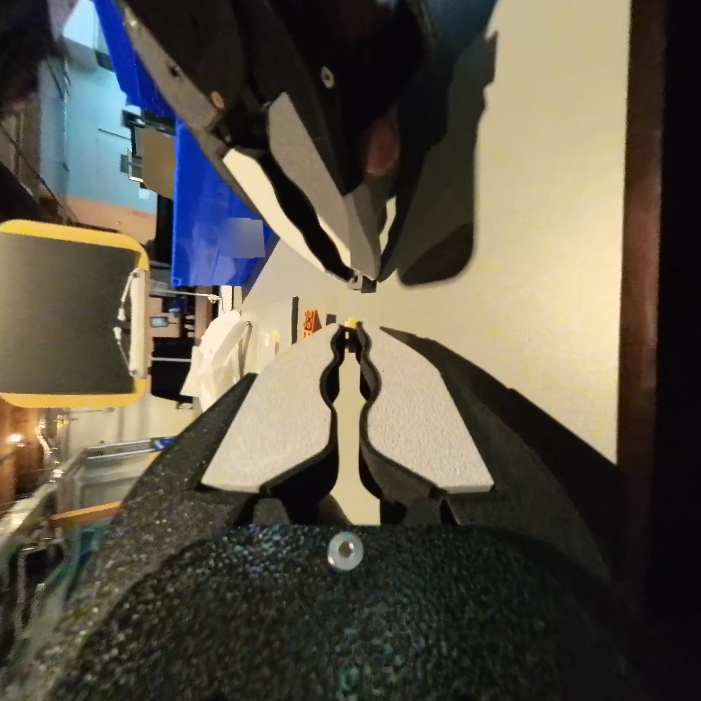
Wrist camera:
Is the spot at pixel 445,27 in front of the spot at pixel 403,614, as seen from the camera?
No.
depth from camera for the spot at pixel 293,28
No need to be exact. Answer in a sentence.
I'd estimate 9cm.
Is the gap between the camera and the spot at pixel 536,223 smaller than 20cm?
Yes.
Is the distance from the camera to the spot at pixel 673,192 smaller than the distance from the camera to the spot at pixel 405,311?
Yes.
